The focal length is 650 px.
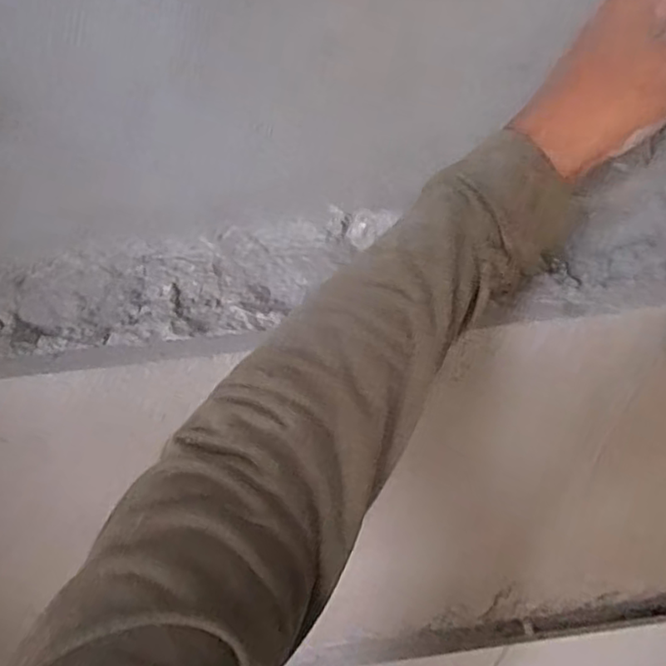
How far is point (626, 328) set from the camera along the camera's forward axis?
49.6 cm

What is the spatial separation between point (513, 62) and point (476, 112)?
0.119ft

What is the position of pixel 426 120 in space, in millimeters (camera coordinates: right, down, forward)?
(60, -140, 427)

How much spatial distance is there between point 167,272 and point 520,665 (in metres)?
1.216

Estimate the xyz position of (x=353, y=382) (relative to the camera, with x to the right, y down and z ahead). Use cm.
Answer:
(0.9, 2.2, 30.9)

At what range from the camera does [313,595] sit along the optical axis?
30.6 cm

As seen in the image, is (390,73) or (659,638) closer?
(390,73)

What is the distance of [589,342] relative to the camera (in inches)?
19.54

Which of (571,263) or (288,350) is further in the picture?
(571,263)

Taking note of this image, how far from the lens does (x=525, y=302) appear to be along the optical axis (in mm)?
488

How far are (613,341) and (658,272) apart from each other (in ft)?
0.203

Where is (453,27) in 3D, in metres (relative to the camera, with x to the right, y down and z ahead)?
(0.072, -0.184, 0.389)

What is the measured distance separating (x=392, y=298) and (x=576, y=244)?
274mm

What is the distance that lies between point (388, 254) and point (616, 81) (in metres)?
0.138

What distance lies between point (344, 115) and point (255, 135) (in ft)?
0.194

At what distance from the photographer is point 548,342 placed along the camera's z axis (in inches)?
19.18

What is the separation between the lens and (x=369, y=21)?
0.379 metres

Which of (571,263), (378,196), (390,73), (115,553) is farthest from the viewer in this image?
(571,263)

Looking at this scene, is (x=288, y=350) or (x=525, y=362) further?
(x=525, y=362)

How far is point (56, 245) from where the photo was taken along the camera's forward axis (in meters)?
0.445

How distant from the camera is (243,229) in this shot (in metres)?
0.476

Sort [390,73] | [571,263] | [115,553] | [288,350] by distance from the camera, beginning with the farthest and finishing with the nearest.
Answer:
1. [571,263]
2. [390,73]
3. [288,350]
4. [115,553]

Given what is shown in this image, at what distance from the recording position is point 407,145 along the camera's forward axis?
0.438 m
